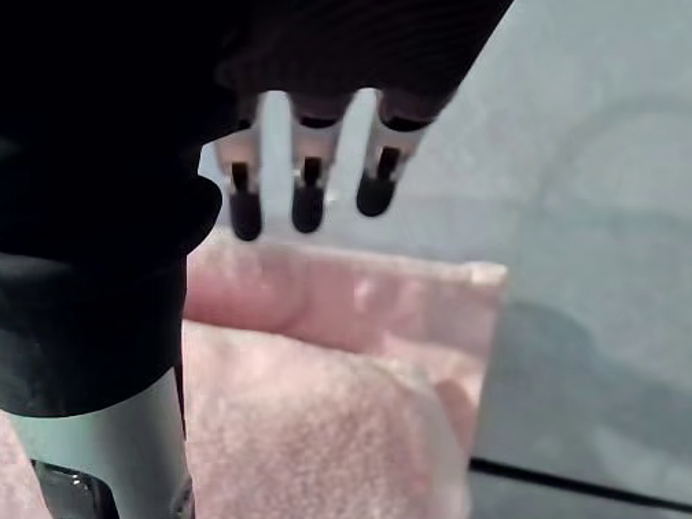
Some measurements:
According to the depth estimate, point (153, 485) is 67 millimetres from the camera.
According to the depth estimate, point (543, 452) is 241 millimetres from the camera.
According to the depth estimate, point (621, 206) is 200 millimetres from the camera.
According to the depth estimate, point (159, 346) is 60 millimetres from the camera.
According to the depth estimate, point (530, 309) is 209 millimetres from the camera.
